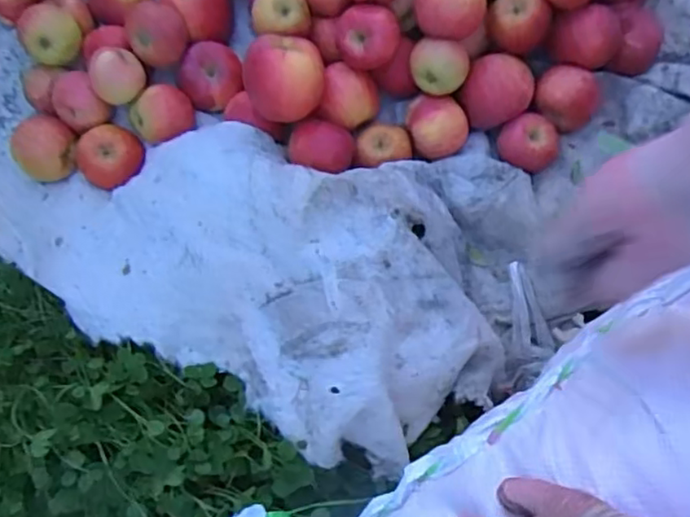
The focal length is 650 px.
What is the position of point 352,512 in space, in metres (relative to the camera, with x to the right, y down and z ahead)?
(0.007, 0.228, 0.581)

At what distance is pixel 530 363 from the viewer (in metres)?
0.63

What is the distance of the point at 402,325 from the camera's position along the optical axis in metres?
0.58

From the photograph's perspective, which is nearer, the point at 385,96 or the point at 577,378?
the point at 577,378

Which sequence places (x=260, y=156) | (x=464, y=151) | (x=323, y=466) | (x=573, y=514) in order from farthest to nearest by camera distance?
(x=464, y=151)
(x=260, y=156)
(x=323, y=466)
(x=573, y=514)

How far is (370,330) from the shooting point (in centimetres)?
55.2

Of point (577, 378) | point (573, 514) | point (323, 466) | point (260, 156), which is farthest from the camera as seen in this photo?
point (260, 156)

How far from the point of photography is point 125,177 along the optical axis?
68.9 centimetres

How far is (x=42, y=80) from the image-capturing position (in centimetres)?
69.3

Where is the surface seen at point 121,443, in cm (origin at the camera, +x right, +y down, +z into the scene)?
(-21.9, 18.1, 63.0)

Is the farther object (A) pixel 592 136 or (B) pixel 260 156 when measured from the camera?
(A) pixel 592 136

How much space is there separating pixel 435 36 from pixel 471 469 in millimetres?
413

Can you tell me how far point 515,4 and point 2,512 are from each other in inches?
27.64

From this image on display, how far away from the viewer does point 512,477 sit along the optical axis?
458mm

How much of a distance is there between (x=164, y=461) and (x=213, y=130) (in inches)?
13.07

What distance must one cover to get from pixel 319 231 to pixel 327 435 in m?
0.18

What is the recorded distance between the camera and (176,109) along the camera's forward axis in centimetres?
69.0

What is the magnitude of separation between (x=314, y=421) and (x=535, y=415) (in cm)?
19.4

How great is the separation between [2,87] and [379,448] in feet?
1.91

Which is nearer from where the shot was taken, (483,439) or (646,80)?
(483,439)

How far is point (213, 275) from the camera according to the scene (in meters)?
0.61

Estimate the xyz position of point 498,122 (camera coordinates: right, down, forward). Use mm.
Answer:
(163, -144, 702)

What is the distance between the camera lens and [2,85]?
2.434 feet
